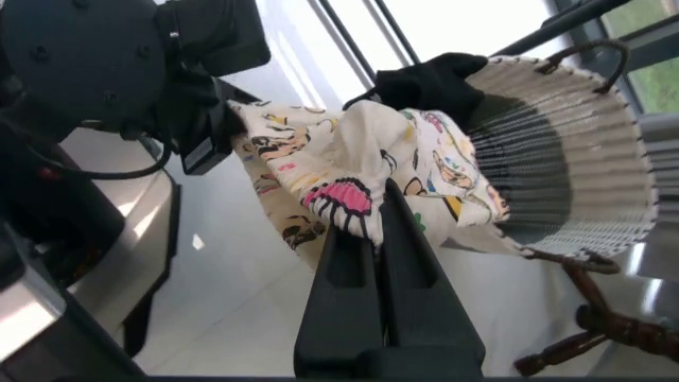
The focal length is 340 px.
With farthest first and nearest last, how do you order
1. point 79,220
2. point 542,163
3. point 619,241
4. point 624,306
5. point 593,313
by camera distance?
point 624,306
point 593,313
point 542,163
point 619,241
point 79,220

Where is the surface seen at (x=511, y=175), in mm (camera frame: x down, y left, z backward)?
(-45, -454, -895)

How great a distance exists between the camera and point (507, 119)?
0.795 m

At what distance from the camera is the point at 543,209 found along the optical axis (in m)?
0.824

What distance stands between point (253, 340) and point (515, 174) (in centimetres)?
79.0

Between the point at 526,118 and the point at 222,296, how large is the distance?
2.710ft

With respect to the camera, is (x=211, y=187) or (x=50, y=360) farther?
(x=211, y=187)

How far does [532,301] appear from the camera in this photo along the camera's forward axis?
112.1 centimetres

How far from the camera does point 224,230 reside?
0.841 meters

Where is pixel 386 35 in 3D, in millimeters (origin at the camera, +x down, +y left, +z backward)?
(-451, -138, -980)

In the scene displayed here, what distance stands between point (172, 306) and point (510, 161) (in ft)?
2.965

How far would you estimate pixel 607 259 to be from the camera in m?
0.542

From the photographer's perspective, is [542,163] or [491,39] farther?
[491,39]

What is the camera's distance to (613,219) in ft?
2.291

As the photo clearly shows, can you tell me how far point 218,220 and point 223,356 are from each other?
0.332 metres

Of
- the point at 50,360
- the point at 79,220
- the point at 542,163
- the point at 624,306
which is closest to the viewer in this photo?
the point at 50,360

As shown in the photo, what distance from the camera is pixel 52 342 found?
32.5 cm

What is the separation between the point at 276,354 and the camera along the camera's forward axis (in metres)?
0.876

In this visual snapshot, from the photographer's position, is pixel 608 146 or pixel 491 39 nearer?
pixel 608 146

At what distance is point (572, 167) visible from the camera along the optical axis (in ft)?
2.494

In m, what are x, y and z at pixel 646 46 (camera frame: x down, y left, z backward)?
(-0.419, -0.879, -0.967)

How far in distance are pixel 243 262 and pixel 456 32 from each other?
92.6cm

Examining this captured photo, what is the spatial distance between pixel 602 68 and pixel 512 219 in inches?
25.59
